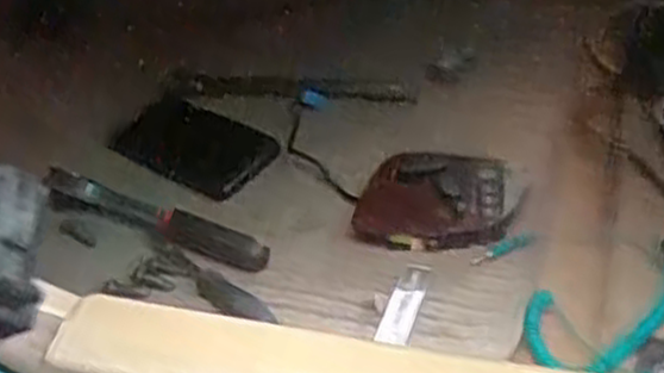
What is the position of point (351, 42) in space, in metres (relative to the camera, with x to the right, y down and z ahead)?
(0.018, -0.129, 0.835)

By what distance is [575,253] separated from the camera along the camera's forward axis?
71.6 centimetres

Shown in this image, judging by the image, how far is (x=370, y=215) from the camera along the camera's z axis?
2.434 feet

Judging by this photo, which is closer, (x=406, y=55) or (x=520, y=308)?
(x=520, y=308)

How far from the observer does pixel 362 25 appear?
2.713ft

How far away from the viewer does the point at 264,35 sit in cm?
84.1

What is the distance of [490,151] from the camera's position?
0.860 meters

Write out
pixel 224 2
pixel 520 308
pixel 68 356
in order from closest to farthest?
pixel 68 356, pixel 520 308, pixel 224 2

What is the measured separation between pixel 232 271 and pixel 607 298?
0.946 feet

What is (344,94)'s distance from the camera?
0.855 metres

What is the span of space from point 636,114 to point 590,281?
0.523 ft

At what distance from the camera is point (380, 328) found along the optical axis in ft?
2.216

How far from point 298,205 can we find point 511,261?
18.0 centimetres

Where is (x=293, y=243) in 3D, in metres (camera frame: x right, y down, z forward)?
(-0.031, 0.046, 0.746)

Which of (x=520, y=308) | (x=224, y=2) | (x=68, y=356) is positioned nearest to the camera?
(x=68, y=356)

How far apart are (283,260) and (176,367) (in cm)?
21.0

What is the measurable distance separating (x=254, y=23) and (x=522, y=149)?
0.887ft

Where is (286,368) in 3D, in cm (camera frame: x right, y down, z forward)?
(-2.6, 10.4, 52.6)

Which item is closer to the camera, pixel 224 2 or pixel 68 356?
pixel 68 356

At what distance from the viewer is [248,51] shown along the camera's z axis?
2.797ft

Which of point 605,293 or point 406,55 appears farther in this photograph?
point 406,55

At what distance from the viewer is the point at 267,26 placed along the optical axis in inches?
32.82

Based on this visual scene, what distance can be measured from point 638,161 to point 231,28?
36.9cm
